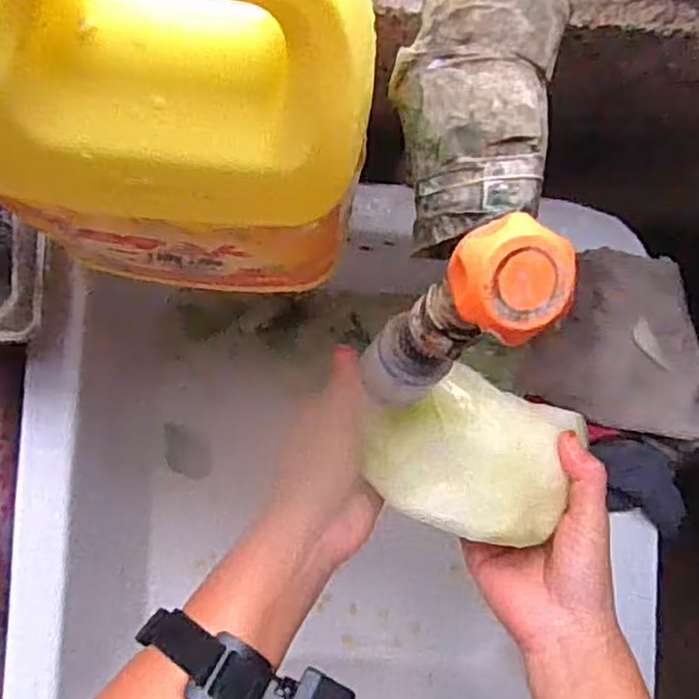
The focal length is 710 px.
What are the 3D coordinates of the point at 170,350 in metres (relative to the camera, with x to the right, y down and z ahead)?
(-0.166, 0.001, 0.663)

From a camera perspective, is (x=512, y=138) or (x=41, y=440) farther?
(x=41, y=440)

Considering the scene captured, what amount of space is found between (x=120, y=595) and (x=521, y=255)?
56.1 cm

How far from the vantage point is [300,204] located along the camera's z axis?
292 millimetres

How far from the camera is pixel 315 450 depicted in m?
0.42

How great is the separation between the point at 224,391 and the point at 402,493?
0.31m

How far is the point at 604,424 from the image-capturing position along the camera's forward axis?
1.710ft

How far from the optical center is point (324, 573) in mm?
410

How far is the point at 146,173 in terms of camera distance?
0.932ft

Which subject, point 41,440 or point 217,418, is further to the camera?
point 217,418

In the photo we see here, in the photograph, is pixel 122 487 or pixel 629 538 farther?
pixel 122 487

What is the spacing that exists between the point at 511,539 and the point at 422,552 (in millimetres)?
289

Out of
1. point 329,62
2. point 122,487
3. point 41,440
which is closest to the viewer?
point 329,62

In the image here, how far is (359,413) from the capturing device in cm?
43.2

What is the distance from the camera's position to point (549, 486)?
0.42m

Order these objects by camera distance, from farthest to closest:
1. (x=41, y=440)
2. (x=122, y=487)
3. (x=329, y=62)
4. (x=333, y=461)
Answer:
(x=122, y=487) → (x=41, y=440) → (x=333, y=461) → (x=329, y=62)

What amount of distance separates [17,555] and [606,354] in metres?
0.44

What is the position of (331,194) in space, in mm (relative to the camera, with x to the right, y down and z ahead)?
(-8, -65, 298)

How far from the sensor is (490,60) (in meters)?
0.27

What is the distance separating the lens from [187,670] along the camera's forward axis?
349 millimetres

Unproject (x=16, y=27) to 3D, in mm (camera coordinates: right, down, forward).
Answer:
(-113, -110, 243)

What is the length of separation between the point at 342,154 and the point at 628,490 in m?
0.33
